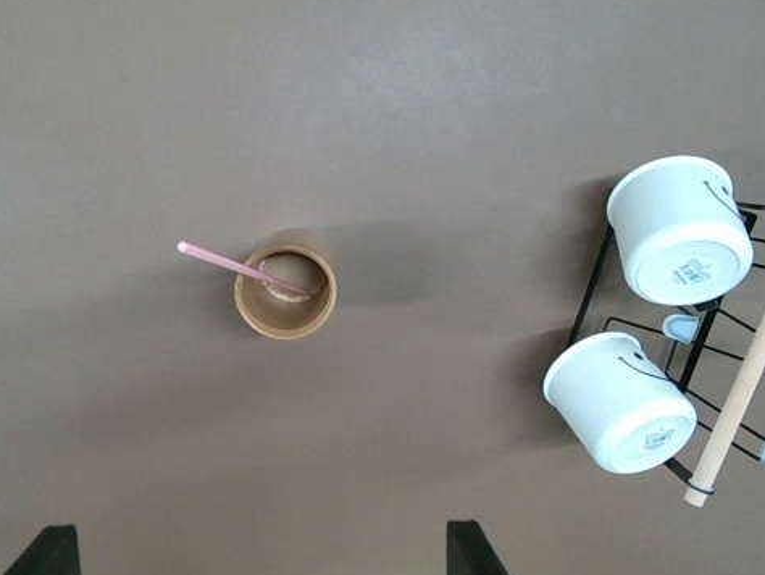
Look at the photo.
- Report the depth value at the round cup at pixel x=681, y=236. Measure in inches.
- The round cup at pixel x=681, y=236 sits about 17.8 inches away.
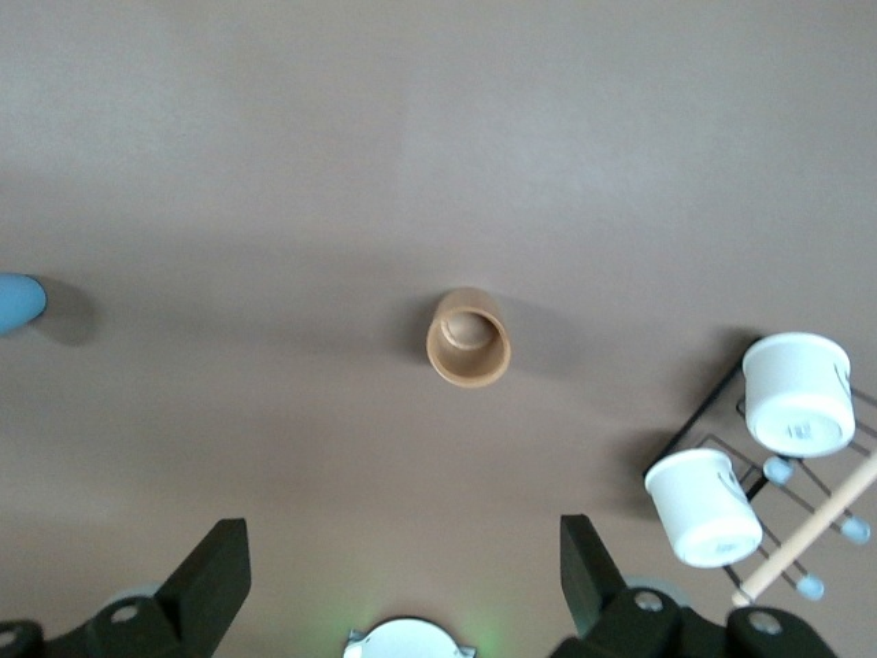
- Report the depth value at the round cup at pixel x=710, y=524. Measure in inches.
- The round cup at pixel x=710, y=524 sits about 19.9 inches away.
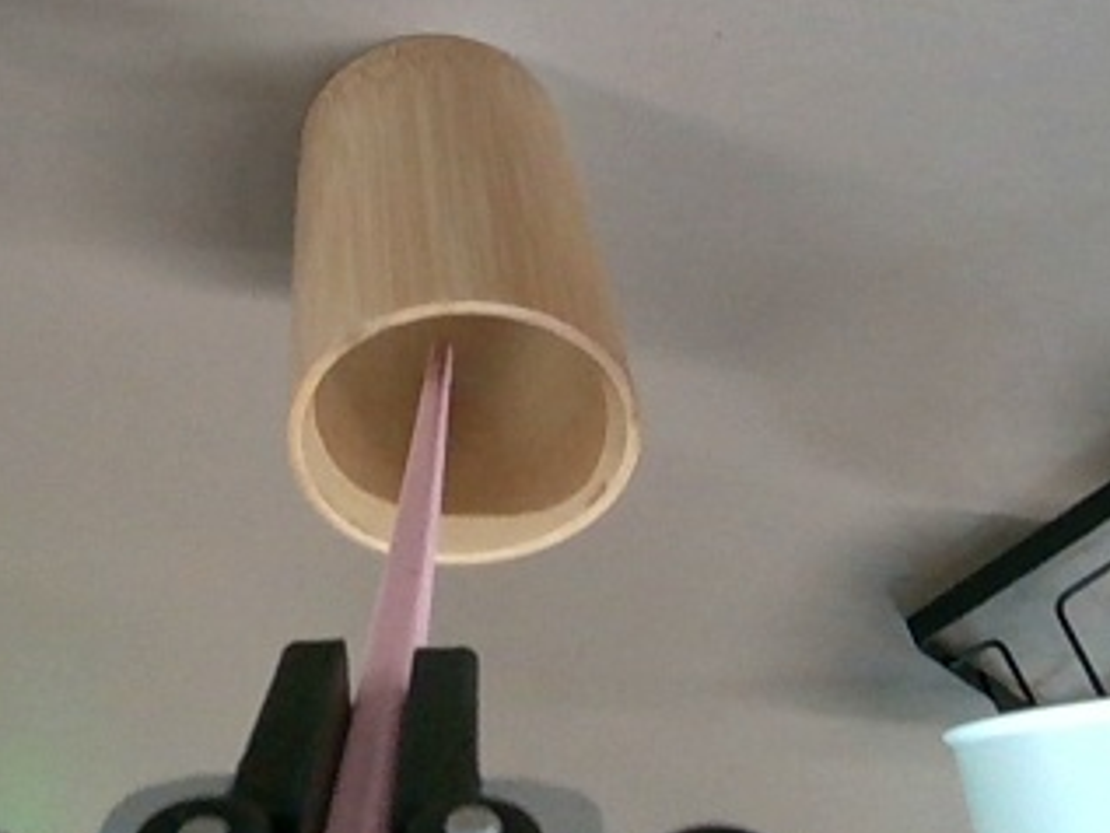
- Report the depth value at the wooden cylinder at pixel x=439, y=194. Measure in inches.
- The wooden cylinder at pixel x=439, y=194 sits about 12.5 inches away.
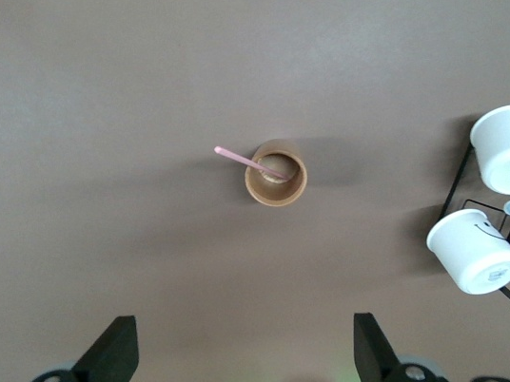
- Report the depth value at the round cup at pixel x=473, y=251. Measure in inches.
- The round cup at pixel x=473, y=251 sits about 18.8 inches away.
